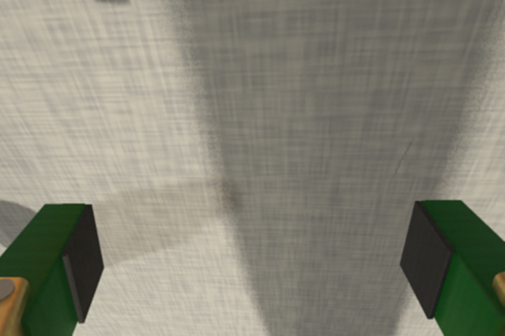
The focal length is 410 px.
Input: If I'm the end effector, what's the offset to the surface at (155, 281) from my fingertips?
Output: 5.4 cm left, 14.5 cm down, 12.3 cm forward.
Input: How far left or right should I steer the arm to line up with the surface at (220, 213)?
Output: 1.0 cm left.
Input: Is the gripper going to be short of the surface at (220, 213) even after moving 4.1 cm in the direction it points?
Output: Yes.
